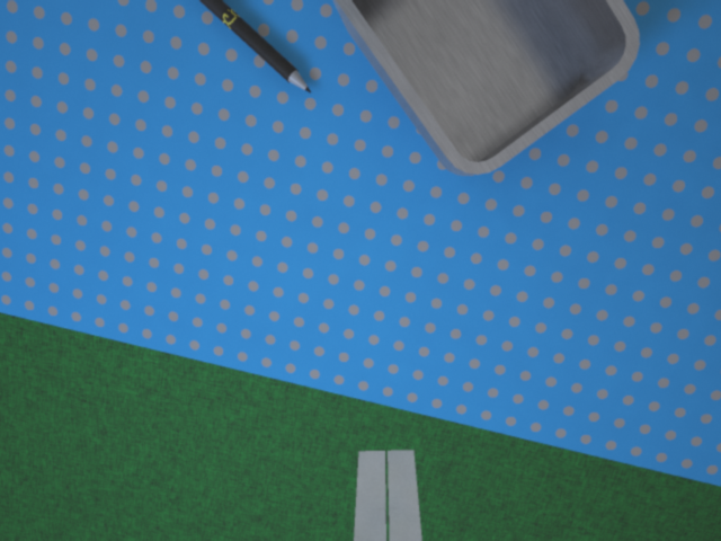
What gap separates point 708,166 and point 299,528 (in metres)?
1.50

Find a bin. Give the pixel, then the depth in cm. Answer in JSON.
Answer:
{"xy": [491, 67], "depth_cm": 28.5}

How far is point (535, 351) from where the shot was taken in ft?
1.06

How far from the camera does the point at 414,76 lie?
293 millimetres

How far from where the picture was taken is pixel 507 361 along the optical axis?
0.33 m

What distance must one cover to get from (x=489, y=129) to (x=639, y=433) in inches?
10.61

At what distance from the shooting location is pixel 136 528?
1.48 meters

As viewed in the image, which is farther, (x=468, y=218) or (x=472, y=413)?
(x=472, y=413)

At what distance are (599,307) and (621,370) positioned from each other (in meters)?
0.06

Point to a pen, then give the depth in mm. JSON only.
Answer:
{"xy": [256, 42], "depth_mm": 296}

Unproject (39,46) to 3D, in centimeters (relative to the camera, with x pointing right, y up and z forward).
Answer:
(-23.6, 16.6, 32.9)

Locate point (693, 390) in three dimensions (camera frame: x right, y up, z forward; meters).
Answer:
(0.261, -0.094, 0.313)

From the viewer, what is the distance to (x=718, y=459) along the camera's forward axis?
0.32 meters

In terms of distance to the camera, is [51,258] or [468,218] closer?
[468,218]

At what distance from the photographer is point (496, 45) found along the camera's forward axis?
28.2 cm

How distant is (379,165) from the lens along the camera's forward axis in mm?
312

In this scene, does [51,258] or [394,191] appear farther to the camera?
[51,258]

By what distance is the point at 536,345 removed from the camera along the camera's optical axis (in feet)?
1.06

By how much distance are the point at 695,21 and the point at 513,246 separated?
186 millimetres
